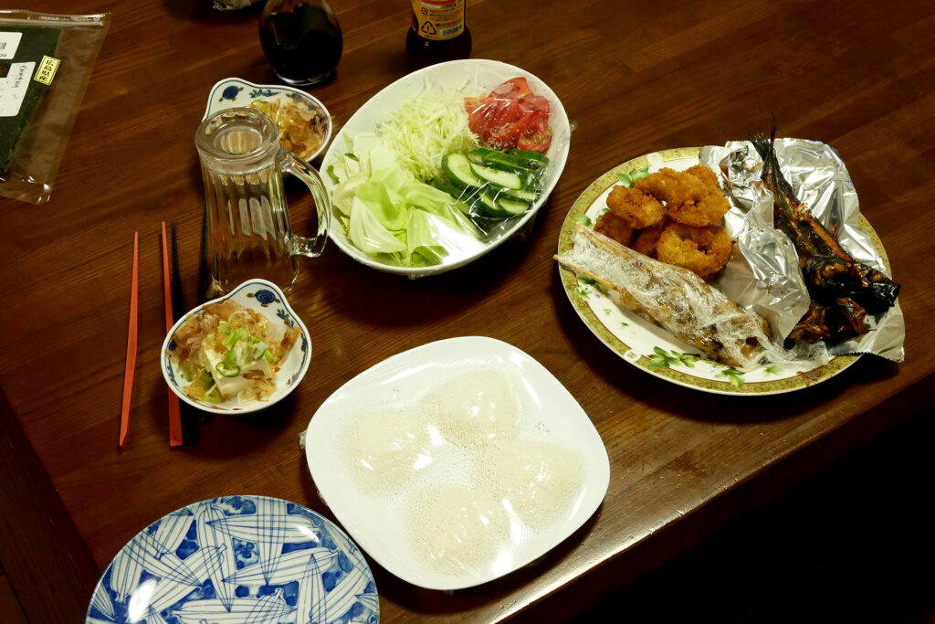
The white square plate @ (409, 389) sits thirty-three inches from the camera.
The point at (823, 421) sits thirty-four inches from the camera.
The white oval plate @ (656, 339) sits thirty-five inches from the camera.
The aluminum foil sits thirty-five inches from the camera.
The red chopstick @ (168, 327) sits thirty-six inches from the camera.
